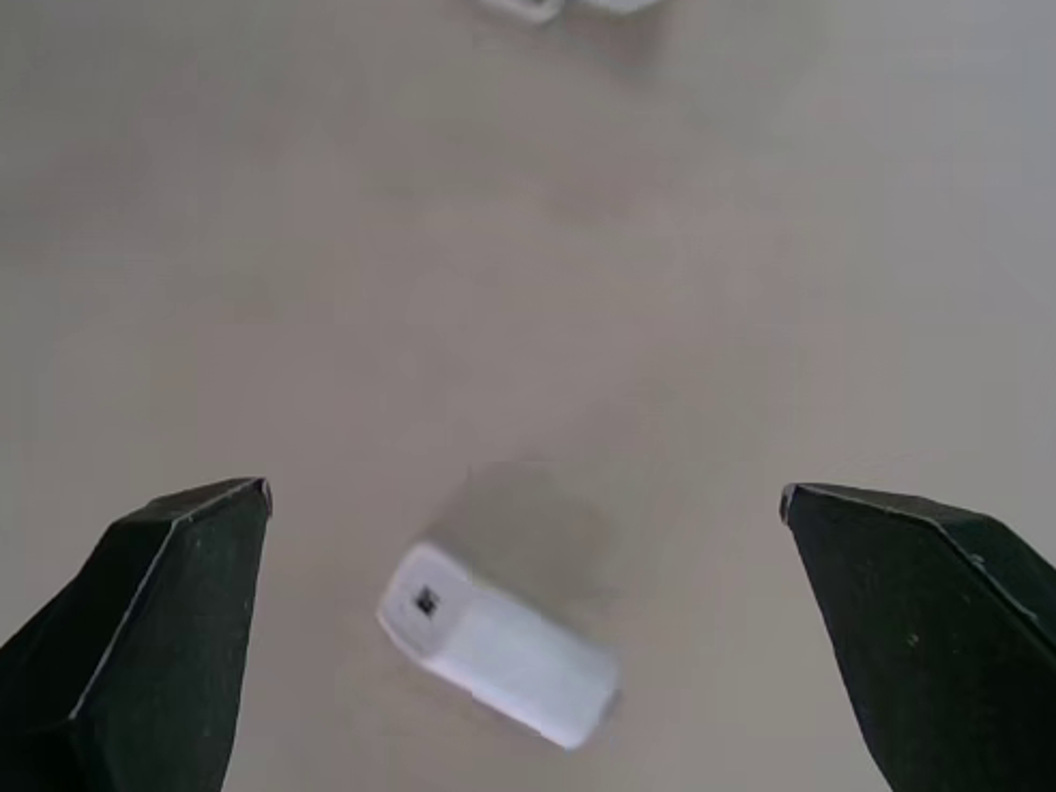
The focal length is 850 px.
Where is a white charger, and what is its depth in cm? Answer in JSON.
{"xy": [501, 644], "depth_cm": 18.9}
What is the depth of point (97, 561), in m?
0.071
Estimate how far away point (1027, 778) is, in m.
0.064
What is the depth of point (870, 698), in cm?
8.6
